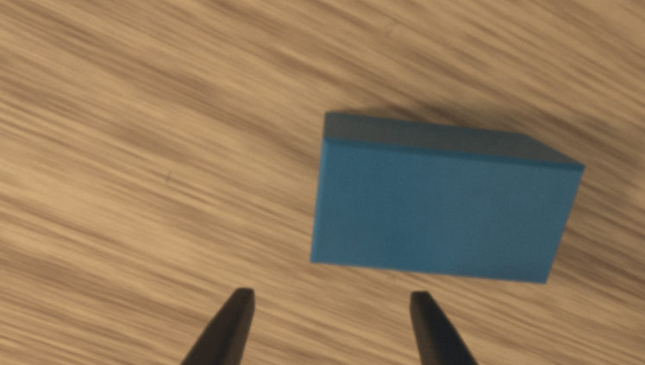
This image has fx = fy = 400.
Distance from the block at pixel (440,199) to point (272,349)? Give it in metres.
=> 0.093
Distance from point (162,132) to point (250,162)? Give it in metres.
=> 0.027
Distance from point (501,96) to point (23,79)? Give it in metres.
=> 0.137
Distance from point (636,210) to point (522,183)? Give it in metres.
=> 0.068
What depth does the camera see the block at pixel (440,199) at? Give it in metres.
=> 0.089
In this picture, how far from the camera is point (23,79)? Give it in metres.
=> 0.115
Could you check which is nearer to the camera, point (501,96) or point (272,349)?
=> point (501,96)
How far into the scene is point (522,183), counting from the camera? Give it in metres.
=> 0.087
